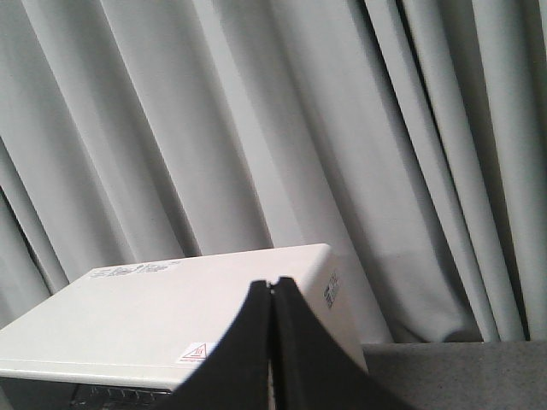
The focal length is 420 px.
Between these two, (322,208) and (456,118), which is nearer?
(456,118)

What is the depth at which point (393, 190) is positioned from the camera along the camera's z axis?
543 mm

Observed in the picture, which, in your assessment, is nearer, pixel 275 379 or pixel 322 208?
pixel 275 379

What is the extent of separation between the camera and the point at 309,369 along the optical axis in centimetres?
7.0

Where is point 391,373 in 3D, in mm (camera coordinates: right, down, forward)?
(143, 223, 529)

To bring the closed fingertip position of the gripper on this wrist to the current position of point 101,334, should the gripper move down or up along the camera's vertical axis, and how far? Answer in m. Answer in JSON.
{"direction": "down", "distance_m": 0.099}

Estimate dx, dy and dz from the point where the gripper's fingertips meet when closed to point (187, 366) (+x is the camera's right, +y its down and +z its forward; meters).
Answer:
(-0.066, 0.092, 0.191)

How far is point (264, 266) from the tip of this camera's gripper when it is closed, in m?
0.331

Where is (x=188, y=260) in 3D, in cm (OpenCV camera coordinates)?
(-11.1, 8.0, 52.7)

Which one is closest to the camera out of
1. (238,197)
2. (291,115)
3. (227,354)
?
(227,354)

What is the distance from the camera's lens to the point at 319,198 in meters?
0.564

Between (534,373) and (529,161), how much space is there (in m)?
0.233

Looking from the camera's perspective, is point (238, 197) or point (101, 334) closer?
point (101, 334)

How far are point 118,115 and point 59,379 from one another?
40.6cm

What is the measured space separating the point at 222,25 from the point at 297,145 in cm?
17.2

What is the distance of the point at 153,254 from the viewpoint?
2.214 feet

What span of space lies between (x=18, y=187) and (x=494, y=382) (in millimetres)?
786

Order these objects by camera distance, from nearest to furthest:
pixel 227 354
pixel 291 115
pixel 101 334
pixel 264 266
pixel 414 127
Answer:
pixel 227 354 → pixel 101 334 → pixel 264 266 → pixel 414 127 → pixel 291 115

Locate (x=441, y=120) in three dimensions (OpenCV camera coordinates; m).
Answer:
(0.187, -0.086, 0.479)

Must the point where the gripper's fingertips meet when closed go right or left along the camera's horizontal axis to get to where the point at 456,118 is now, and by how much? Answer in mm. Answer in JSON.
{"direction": "right", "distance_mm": 202}

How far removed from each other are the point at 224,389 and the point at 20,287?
3.033ft

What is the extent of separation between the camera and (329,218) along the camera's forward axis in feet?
1.873

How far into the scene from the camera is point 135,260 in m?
0.684

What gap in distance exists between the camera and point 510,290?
0.511 meters

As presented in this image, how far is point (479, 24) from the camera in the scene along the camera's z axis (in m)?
0.444

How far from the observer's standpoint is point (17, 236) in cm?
81.1

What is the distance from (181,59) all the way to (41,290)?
0.562m
